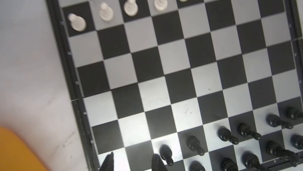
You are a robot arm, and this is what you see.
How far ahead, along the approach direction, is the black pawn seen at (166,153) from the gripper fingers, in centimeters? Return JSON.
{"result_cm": 6}
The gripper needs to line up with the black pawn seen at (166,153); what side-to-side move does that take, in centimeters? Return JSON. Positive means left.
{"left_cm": -4}
